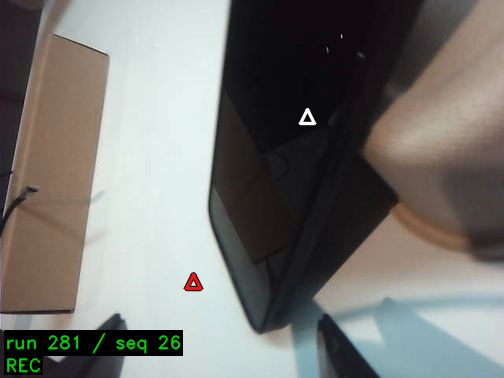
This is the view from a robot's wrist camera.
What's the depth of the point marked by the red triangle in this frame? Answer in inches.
I'd estimate 8.8 in.
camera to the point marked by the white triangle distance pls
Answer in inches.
4.1 in from the camera.
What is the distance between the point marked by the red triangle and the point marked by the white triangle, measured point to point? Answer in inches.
About 6.1 in, straight-line.
